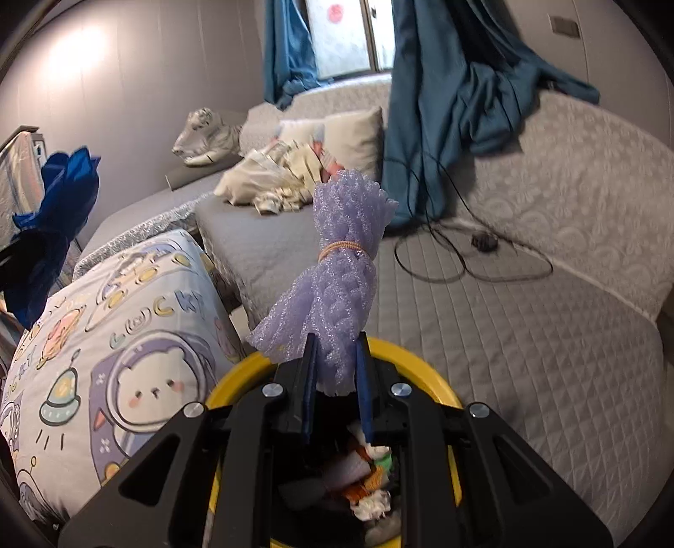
depth from camera for pixel (137, 175)
Round it. Tell me briefly.
It's about 1.69 m away.

Estimate depth: pixel (327, 118). Round it. Tell me briefly.
0.94 m or so.

From where this photo was taken, how far away is pixel (250, 104)? Round it. Tell me briefly.
It's roughly 2.03 m from the lens.

What distance is there between pixel (534, 221) and pixel (425, 454)? Round it. Tell me briefly.
It's about 0.74 m.

